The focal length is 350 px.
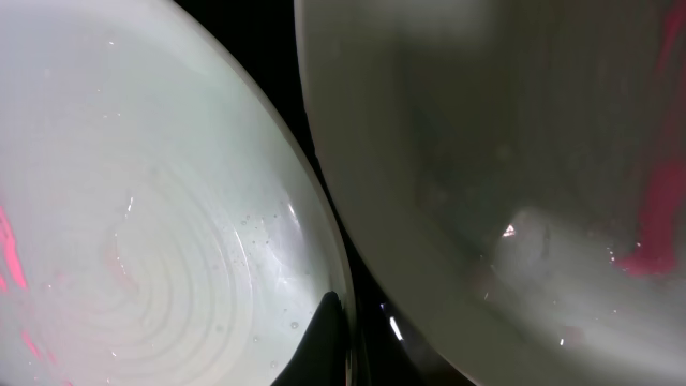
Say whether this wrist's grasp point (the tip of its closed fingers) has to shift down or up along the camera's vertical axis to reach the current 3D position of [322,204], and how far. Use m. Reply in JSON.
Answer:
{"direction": "up", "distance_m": 0.032}

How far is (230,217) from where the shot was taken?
9.7 centimetres

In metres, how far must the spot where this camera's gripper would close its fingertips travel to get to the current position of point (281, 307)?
0.020

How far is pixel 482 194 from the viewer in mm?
84

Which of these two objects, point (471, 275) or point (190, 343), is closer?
point (471, 275)

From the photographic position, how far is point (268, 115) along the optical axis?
0.280 ft

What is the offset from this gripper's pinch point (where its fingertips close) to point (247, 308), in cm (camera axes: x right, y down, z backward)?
(-2.8, 0.1, -1.1)

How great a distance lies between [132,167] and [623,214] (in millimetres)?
126

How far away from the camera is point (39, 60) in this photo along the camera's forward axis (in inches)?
3.57

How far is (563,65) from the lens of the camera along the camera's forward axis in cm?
7.3

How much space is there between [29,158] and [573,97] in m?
0.146

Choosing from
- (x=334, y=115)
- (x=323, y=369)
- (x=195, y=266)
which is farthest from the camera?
(x=195, y=266)

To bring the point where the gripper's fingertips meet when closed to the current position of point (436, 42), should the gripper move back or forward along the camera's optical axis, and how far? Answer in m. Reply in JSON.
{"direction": "back", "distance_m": 0.020}

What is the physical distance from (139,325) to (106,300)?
0.014m

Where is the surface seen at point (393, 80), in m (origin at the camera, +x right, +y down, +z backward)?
(0.012, -0.025, -0.078)

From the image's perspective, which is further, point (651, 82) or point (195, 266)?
point (195, 266)

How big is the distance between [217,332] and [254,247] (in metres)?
0.036

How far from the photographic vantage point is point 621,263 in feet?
0.273

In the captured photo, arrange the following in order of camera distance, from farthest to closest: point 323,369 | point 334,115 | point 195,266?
point 195,266
point 334,115
point 323,369

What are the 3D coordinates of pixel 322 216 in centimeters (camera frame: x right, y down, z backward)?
(-0.5, 0.6, -8.9)

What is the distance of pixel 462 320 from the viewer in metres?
0.090

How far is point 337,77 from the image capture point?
78mm

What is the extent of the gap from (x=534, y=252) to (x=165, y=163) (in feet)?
0.327

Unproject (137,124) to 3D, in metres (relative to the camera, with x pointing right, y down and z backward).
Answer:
(-0.054, -0.018, -0.093)

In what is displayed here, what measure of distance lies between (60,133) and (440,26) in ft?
0.345

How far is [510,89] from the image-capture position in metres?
0.076

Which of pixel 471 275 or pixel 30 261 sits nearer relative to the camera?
pixel 471 275
